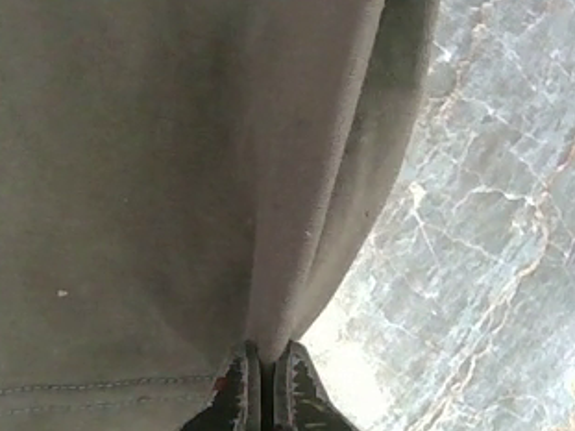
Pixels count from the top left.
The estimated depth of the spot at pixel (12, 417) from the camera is 16 centimeters.
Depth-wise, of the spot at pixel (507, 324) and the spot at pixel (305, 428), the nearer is the spot at pixel (305, 428).
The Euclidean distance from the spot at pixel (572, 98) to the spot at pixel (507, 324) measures 7 centimeters.
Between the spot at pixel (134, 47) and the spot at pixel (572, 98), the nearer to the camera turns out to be the spot at pixel (134, 47).
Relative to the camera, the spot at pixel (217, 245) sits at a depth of 17 centimeters.
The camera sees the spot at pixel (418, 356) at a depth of 21 centimeters.
